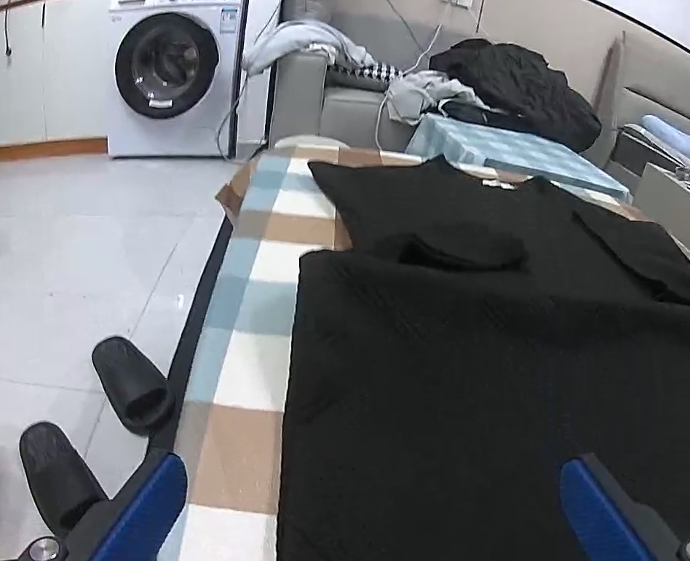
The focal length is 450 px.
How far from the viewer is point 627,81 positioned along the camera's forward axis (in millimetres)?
2581

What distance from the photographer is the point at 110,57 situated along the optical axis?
6.145 ft

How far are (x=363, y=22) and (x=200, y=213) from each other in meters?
1.621

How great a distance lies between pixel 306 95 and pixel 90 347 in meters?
1.299

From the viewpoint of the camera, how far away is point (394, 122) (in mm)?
1829

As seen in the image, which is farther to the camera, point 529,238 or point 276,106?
point 276,106

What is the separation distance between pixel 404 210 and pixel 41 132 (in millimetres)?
2573

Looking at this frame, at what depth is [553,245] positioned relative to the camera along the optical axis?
19.90 inches

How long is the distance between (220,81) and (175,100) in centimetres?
23.2

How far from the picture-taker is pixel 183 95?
1.914 metres

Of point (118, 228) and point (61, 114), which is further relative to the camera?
point (61, 114)

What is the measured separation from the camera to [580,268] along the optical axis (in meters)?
0.466

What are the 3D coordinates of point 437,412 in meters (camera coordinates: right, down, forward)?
(0.059, 0.083, 0.274)

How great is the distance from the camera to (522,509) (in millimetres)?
219

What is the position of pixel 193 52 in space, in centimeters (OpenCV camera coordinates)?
(-72.8, -109.9, 187.1)

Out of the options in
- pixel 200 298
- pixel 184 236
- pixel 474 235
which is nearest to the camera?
pixel 474 235

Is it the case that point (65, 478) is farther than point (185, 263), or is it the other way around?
point (185, 263)

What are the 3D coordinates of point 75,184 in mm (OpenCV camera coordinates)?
(-1267, -480, 1815)

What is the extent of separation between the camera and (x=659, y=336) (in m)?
0.352

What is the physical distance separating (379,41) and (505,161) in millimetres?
1631

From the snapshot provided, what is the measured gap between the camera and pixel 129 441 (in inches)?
30.75

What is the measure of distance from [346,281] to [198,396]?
0.144 meters

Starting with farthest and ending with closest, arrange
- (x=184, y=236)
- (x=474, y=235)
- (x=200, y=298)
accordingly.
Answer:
1. (x=184, y=236)
2. (x=200, y=298)
3. (x=474, y=235)
